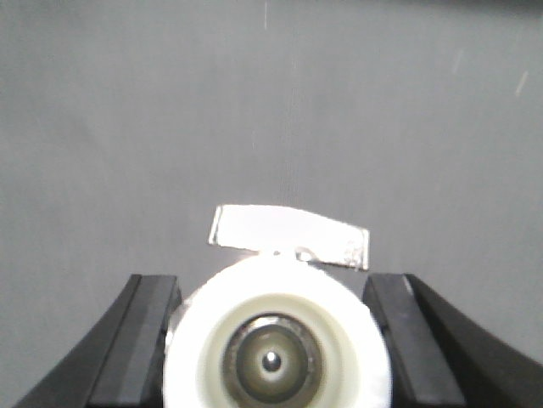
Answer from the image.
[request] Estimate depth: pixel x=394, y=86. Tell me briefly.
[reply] Approximately 61.8 centimeters.
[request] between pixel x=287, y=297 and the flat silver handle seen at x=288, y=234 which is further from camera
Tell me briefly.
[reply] The flat silver handle seen at x=288, y=234, by depth.
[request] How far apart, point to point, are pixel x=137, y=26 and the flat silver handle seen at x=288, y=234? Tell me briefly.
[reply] The distance is about 50.1 centimeters.
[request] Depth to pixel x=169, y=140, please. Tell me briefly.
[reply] It's about 52.6 centimeters away.
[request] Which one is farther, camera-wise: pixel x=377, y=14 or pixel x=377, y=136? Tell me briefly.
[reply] pixel x=377, y=14
